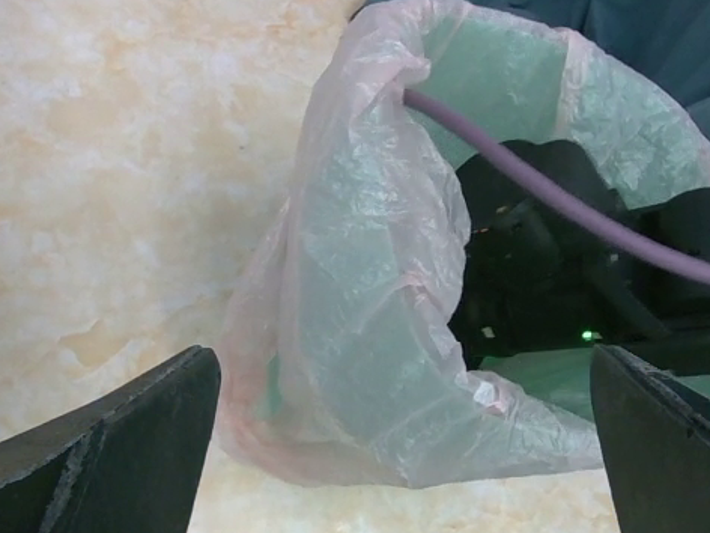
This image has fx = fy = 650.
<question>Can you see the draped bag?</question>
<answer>yes</answer>
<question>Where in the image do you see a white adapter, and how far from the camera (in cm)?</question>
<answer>I don't see a white adapter.</answer>
